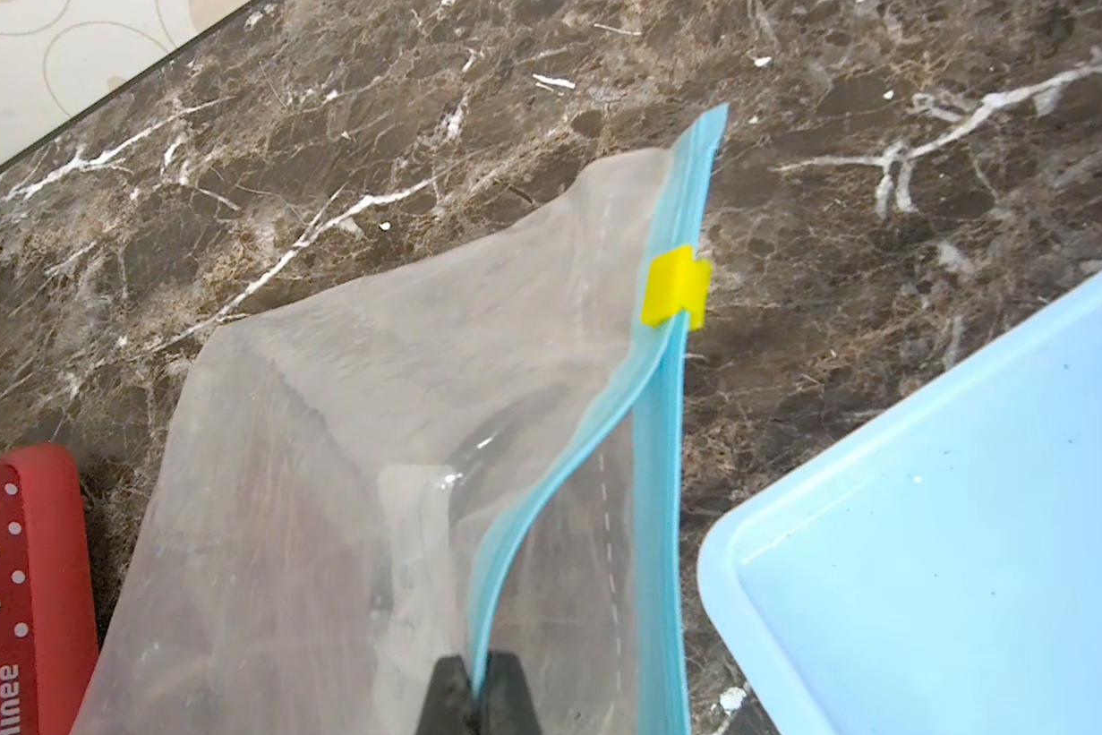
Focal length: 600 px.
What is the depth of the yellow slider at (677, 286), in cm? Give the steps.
Actual size ≈ 1.4 cm
Edge pixels: (673, 316), (684, 246)
Size in the image = √((684 - 673)² + (316 - 246)²) = 71 px
Depth = focal length · actual size / size in the image = 600 · 1.4 / 71 = 11.8 cm
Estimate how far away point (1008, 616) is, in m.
0.201
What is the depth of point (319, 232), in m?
0.355
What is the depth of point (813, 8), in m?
0.292
